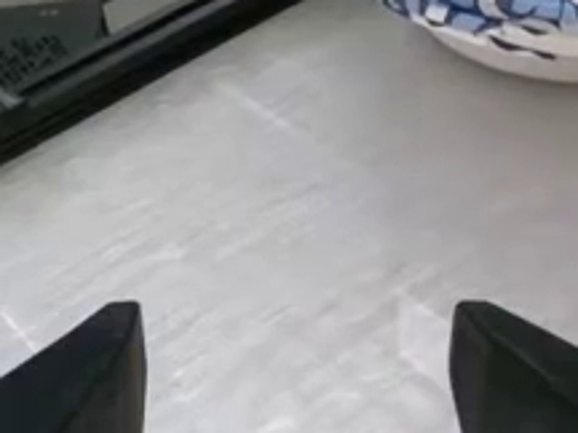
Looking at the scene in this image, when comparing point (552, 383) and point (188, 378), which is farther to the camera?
point (188, 378)

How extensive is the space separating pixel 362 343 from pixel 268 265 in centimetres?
4.5

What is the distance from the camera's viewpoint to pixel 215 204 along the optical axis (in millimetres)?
324

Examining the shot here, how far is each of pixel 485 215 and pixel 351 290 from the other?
0.058m

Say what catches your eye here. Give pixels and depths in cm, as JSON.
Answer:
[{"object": "black frame rail", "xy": [44, 97], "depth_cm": 34.3}]

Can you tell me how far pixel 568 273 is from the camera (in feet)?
0.971

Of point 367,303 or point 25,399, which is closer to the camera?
point 25,399

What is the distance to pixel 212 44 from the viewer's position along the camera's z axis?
386 millimetres

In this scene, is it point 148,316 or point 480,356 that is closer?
point 480,356

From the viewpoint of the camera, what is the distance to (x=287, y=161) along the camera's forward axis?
33.8 cm

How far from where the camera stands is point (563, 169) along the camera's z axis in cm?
32.8

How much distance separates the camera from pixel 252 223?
0.317m

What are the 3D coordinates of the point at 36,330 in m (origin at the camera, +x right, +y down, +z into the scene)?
(-0.087, 0.039, 0.291)

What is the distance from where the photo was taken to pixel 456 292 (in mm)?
294

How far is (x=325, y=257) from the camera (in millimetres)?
304

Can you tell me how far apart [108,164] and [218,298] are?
0.082 metres

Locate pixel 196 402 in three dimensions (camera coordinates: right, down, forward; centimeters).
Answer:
(-2.9, 5.7, 26.8)

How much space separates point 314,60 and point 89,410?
1.060 ft
